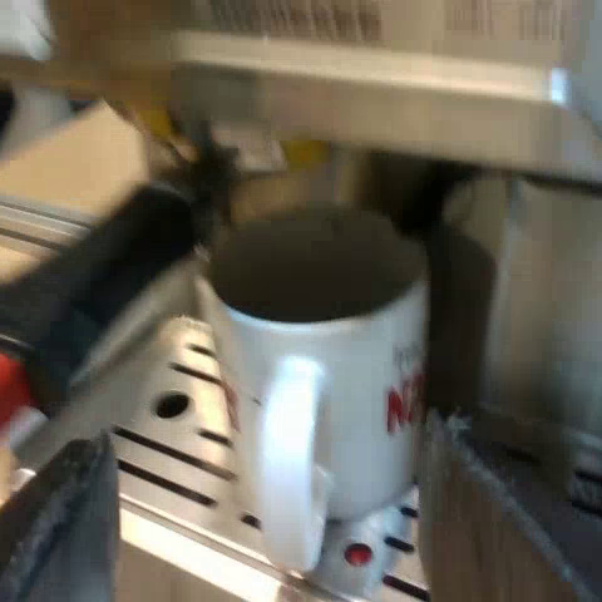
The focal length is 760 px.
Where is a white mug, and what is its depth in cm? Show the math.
Position in the image: (314, 295)
Endpoints: (298, 214), (366, 512)
Size in the image = sqrt((366 - 298)**2 + (512 - 214)**2) = 306 px
True size ~ 12.8 cm
Distance = focal length * true size / size in the image = 760 * 12.8 / 306 = 31.8 cm
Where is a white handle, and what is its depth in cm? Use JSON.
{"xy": [294, 485], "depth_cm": 24.1}
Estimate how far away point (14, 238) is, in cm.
57.3
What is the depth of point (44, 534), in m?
0.091
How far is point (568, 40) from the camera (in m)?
0.131
